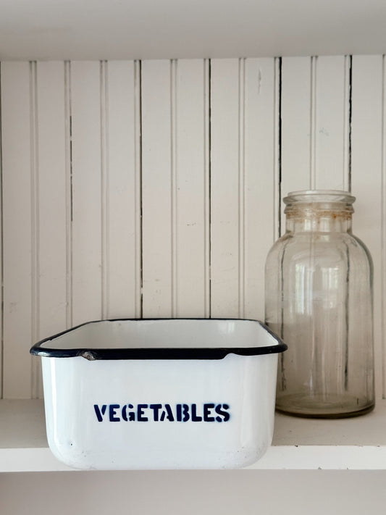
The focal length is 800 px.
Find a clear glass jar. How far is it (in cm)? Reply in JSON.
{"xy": [321, 309], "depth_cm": 85.7}
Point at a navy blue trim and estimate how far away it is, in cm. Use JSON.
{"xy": [156, 351], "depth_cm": 68.8}
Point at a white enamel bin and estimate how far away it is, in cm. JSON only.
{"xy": [161, 392], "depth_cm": 69.2}
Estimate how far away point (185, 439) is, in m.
0.692
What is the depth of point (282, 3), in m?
0.776
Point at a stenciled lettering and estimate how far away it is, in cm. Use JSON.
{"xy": [163, 413], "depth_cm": 69.2}
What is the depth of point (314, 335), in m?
0.857
